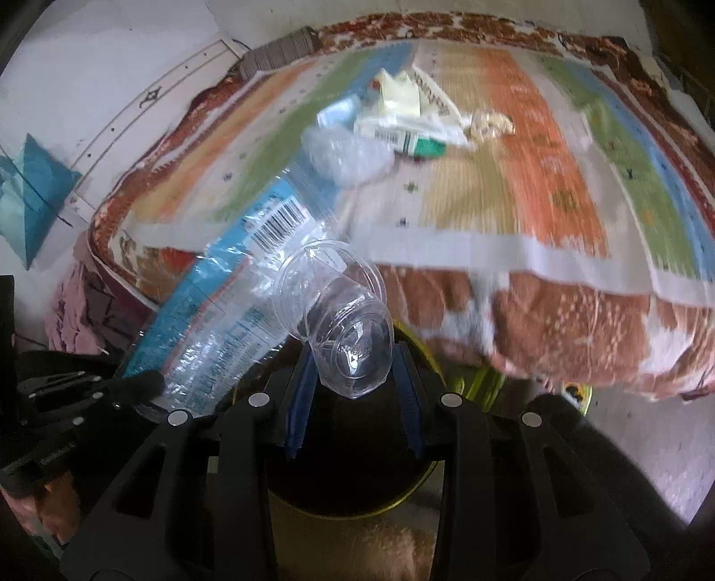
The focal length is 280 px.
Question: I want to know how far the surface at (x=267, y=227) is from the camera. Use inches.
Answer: 6.7

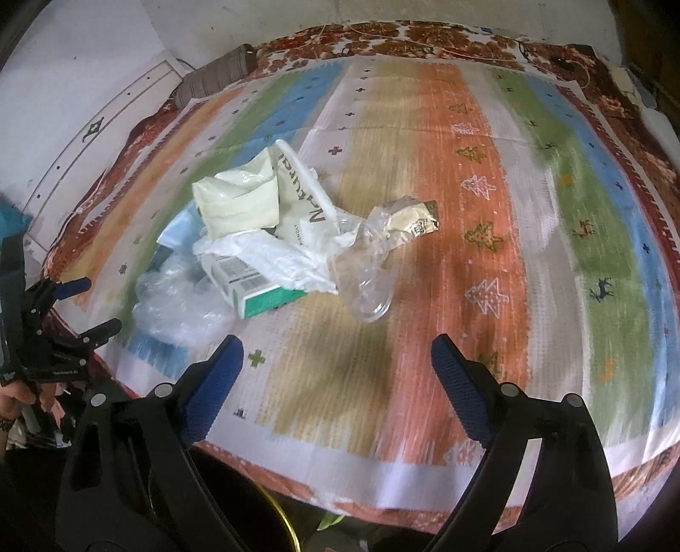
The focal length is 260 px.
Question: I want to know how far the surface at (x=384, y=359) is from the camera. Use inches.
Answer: 7.7

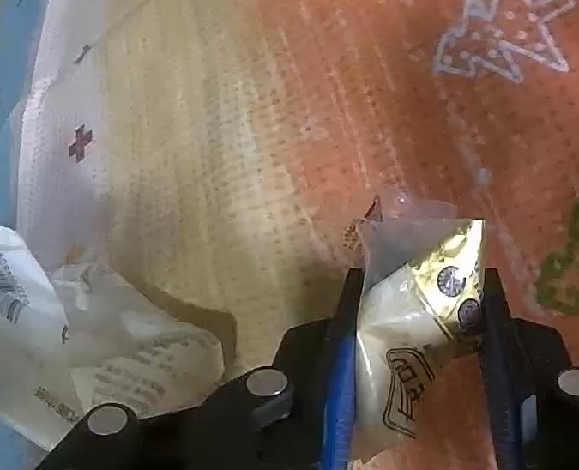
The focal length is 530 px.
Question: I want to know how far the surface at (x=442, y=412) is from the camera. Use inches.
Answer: 4.7

